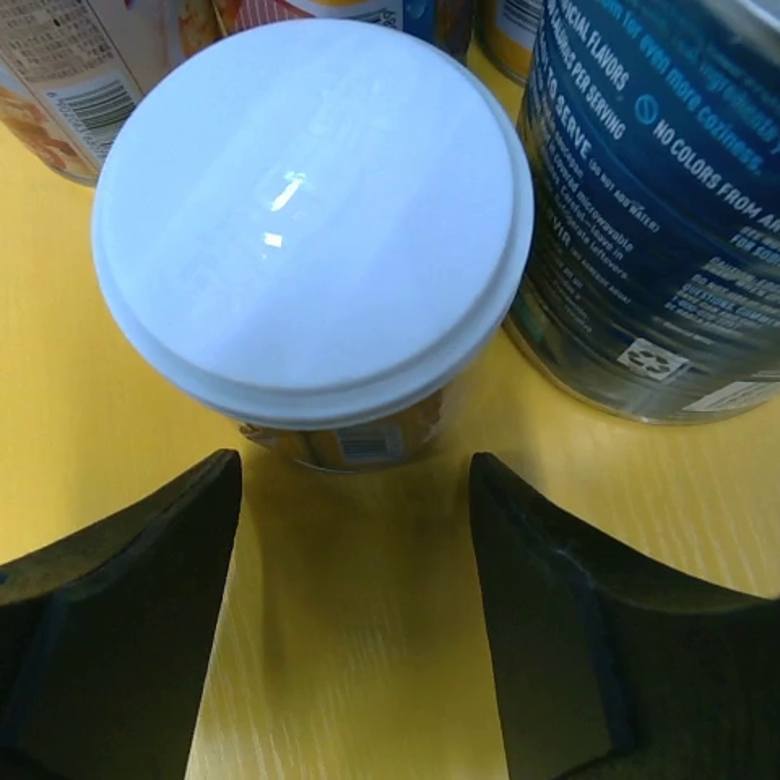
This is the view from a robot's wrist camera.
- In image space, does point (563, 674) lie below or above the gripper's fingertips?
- Below.
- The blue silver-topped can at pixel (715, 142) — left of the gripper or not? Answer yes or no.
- No.
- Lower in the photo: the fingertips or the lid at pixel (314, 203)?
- The fingertips.
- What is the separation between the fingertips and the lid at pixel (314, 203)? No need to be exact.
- 3 in.
